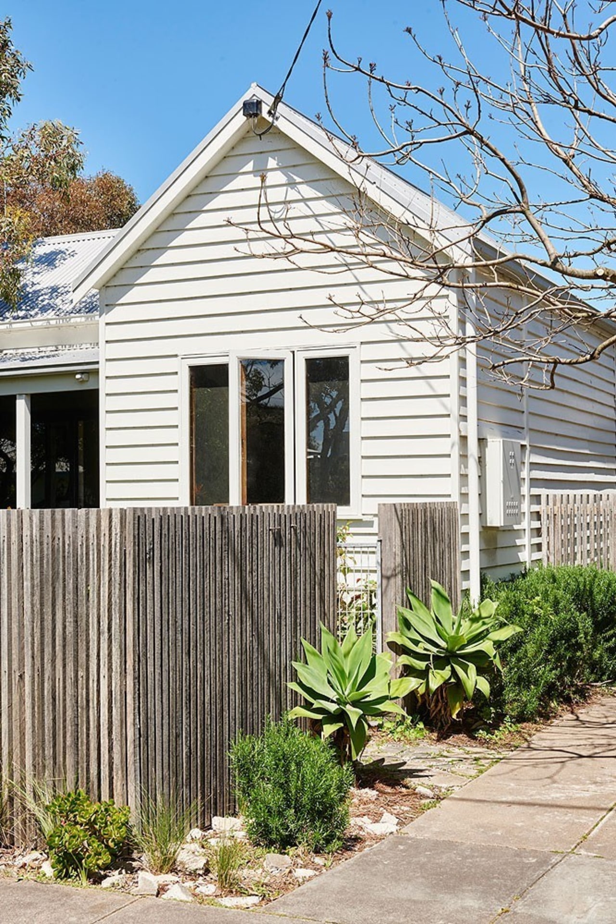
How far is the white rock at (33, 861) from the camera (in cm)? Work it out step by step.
Opposite edges: (14, 864), (47, 860)
True size ≈ 16.9 cm
Size in pixels = √((47 − 14)² + (864 − 860)²) = 33 px
Focal length ≈ 1050 px
Depth = focal length × true size ÷ size in pixels = 1050 × 16.9 ÷ 33 = 537.7 cm
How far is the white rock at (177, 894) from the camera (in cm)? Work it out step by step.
Opposite edges: (161, 896), (193, 900)
True size ≈ 14.9 cm
Size in pixels = √((193 − 161)² + (900 − 896)²) = 32 px
Depth = focal length × true size ÷ size in pixels = 1050 × 14.9 ÷ 32 = 488.9 cm
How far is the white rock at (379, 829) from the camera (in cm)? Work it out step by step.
Opposite edges: (364, 828), (398, 828)
True size ≈ 19.0 cm
Size in pixels = 398 − 364 = 34 px
Depth = focal length × true size ÷ size in pixels = 1050 × 19.0 ÷ 34 = 586.8 cm
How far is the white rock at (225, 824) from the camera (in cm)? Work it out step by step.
Opposite edges: (211, 825), (242, 826)
True size ≈ 17.1 cm
Size in pixels = √((242 − 211)² + (826 − 825)²) = 31 px
Depth = focal length × true size ÷ size in pixels = 1050 × 17.1 ÷ 31 = 579.2 cm
